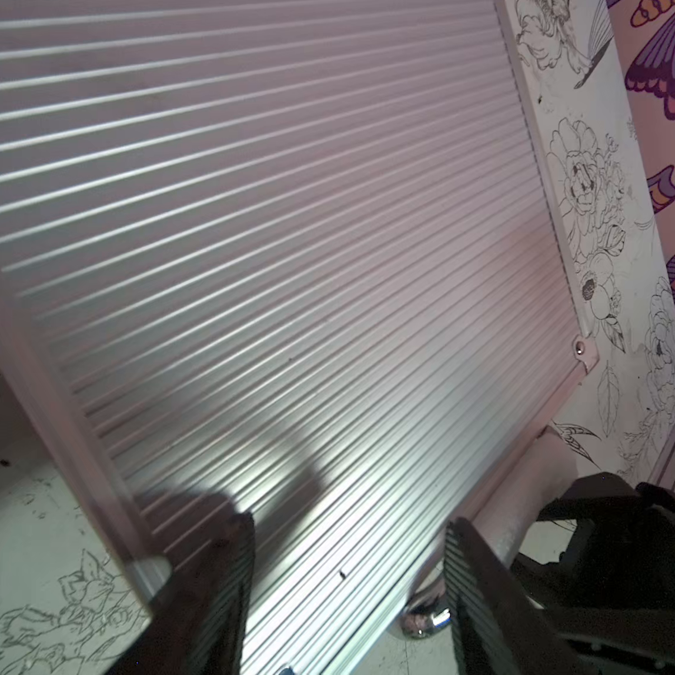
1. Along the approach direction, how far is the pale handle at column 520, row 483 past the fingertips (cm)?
4.5 centimeters ahead.
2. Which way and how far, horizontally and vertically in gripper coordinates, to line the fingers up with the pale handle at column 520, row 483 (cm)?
Go 6.4 centimeters to the right and 3.4 centimeters down.
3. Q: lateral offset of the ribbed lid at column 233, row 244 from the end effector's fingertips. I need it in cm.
About 2.9 centimeters to the left, I think.
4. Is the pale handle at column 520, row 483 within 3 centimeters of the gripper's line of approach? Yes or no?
no
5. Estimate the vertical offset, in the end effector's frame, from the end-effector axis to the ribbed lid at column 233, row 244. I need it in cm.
The TCP, moving up or down in the gripper's frame to center on the ribbed lid at column 233, row 244, needs to go 5.8 centimeters up.
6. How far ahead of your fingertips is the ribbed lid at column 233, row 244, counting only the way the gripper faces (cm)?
3.3 centimeters or so.
